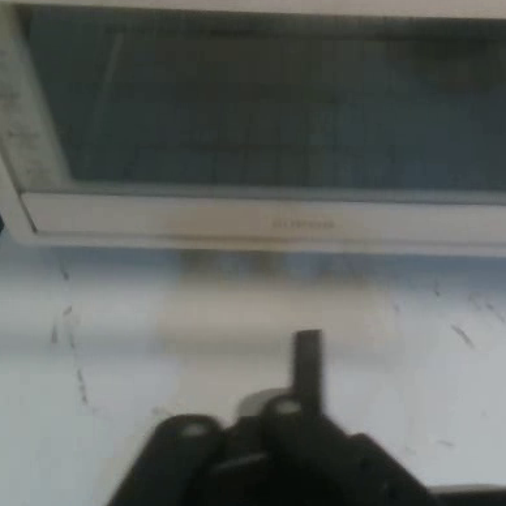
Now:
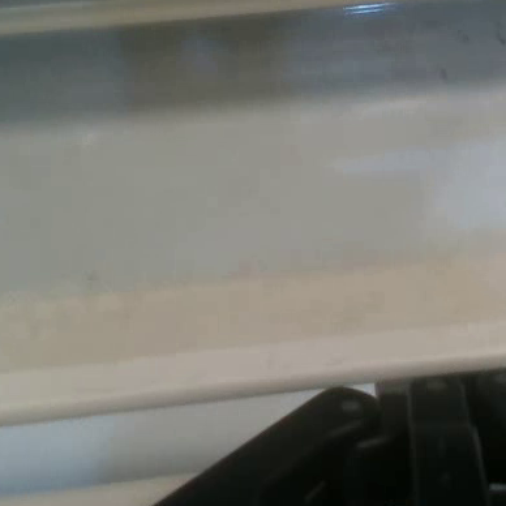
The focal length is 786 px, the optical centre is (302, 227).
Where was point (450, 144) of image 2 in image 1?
[395, 352]
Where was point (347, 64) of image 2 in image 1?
[336, 295]
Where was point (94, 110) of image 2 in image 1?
[174, 305]
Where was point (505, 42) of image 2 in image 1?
[438, 294]
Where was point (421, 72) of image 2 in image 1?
[382, 306]
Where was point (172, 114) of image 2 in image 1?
[222, 313]
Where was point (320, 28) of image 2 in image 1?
[322, 271]
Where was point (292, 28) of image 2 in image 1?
[305, 269]
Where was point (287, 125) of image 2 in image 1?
[293, 329]
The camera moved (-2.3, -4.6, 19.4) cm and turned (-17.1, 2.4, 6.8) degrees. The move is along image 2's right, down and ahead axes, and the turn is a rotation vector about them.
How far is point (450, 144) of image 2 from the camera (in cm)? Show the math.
In image 1: (395, 352)
Lens distortion: small
Corrected for the turn = (395, 352) rotated by (17.1, -2.4, -6.8) degrees = (362, 106)
Disparity in x = 362 − 450 = -88 px
Pixels from centre = 362 − 302 = 60 px
Depth = (focal length × move right − pixels from centre × move ahead) / disparity = (786 × (-2.3) − 60 × 19.4) / (-88) = (-1807.8 − 1164) / (-88) = -2971.8 / (-88) = 33.8 cm
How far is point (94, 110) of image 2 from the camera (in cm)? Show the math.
In image 1: (174, 305)
Lens distortion: small
Corrected for the turn = (174, 305) rotated by (17.1, -2.4, -6.8) degrees = (134, 85)
Disparity in x = 134 − 94 = 40 px
Pixels from centre = 134 − 302 = -168 px
Depth = (focal length × move right − pixels from centre × move ahead) / disparity = (786 × (-2.3) − (-168) × 19.4) / 40 = (-1807.8 − (-3259.2)) / 40 = 1451.4 / 40 = 36.3 cm
